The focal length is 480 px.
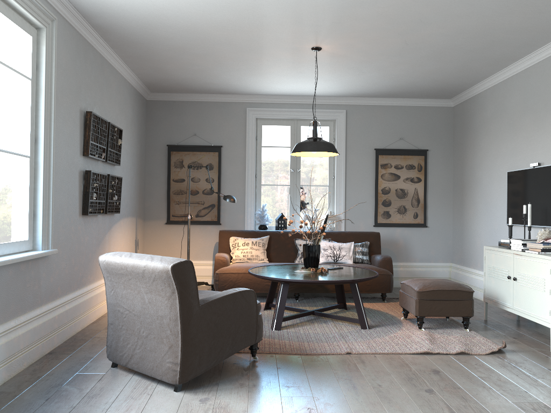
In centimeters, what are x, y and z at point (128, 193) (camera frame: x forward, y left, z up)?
(596, 183, 13)

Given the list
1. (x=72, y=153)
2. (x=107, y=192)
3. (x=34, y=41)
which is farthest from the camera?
(x=107, y=192)

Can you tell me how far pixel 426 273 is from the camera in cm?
692

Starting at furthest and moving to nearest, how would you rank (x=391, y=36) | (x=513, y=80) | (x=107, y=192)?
(x=513, y=80) → (x=107, y=192) → (x=391, y=36)

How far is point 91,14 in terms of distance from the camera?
4043 millimetres

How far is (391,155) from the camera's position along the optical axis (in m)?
6.92

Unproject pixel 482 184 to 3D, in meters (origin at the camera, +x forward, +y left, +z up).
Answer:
(6.06, -2.64, 0.24)

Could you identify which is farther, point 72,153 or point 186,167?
point 186,167

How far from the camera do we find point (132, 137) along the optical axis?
607 cm

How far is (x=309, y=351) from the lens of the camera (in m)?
3.67

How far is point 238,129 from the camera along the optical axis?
6.89 meters

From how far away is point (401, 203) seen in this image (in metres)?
6.93

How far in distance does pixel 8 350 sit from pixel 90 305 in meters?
1.48

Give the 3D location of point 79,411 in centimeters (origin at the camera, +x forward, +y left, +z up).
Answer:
(257, 106, -112)

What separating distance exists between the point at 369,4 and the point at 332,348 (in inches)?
108

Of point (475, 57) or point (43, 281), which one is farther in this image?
point (475, 57)

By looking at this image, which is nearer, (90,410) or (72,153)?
(90,410)

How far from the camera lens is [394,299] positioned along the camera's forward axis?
5.90 meters

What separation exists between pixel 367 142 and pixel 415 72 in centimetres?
153

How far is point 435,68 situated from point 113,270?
417 cm

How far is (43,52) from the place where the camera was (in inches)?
140

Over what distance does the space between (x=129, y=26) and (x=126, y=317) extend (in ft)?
8.65

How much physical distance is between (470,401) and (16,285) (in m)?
2.96
